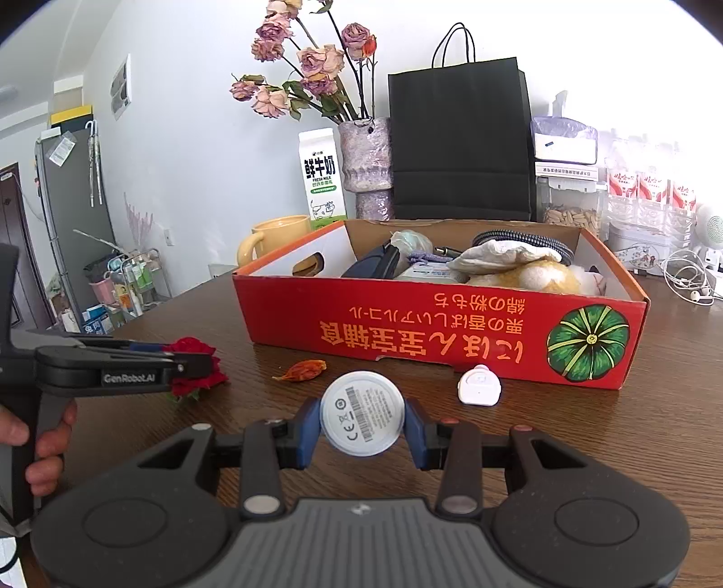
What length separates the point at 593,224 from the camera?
40.7cm

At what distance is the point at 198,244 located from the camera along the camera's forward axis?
1.31 m

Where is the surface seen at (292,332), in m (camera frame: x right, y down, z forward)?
(-0.060, 0.005, 0.282)

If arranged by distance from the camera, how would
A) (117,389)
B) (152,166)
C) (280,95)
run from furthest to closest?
(152,166)
(280,95)
(117,389)

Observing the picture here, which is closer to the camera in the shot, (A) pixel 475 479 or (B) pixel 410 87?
(A) pixel 475 479

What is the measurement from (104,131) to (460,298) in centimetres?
272.6

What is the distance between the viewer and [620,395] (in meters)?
0.18

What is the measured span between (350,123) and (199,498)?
654 millimetres

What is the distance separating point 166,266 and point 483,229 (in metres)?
1.74

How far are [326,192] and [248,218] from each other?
53.7 centimetres

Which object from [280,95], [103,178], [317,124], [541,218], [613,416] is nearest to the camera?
[613,416]

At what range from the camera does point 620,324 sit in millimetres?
166

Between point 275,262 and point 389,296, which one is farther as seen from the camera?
point 275,262

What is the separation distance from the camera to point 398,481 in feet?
0.53

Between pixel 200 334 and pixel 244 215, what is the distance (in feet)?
2.73

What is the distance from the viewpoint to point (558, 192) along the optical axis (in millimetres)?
419

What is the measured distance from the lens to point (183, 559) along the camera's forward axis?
37 millimetres

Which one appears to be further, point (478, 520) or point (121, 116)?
point (121, 116)

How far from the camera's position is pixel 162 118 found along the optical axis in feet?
3.61

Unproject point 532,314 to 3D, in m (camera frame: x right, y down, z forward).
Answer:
(0.106, -0.008, 0.190)

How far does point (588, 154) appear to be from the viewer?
35.7 cm

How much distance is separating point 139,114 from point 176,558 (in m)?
1.98

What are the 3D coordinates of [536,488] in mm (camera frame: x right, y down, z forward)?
(35, 33, 56)
